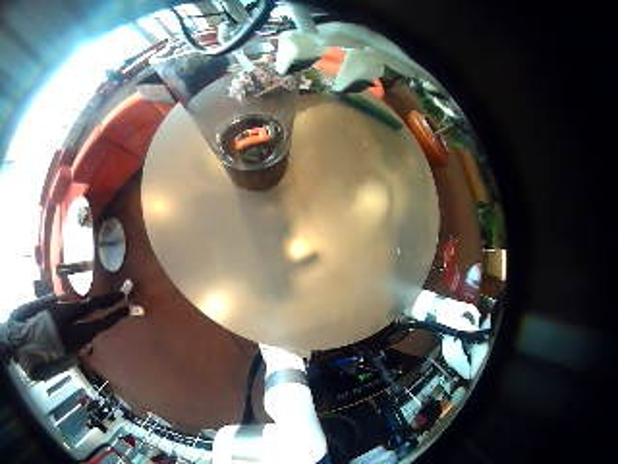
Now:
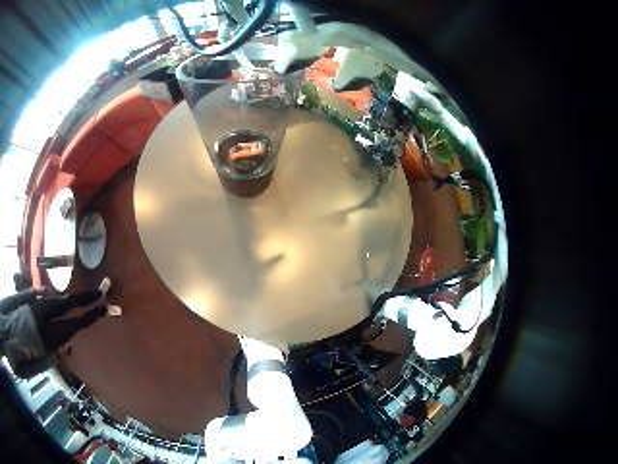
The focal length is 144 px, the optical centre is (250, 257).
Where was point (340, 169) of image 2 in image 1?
[360, 154]
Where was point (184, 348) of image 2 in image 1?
[205, 346]
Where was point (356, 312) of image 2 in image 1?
[386, 313]
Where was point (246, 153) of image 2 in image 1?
[254, 140]
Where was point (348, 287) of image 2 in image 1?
[377, 286]
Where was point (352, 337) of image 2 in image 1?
[378, 341]
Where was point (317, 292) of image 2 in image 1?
[343, 294]
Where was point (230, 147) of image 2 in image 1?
[235, 136]
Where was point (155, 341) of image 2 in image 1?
[177, 339]
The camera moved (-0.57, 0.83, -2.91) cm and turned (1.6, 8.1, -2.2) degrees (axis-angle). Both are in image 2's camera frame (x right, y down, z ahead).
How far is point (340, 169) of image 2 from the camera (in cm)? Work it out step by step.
Match in image 1: (360, 154)
Lens distortion: too large to triangulate
Estimated depth: about 31.1 cm
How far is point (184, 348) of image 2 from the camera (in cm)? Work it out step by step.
Match in image 1: (205, 346)
Lens distortion: too large to triangulate
Estimated depth: about 111.2 cm
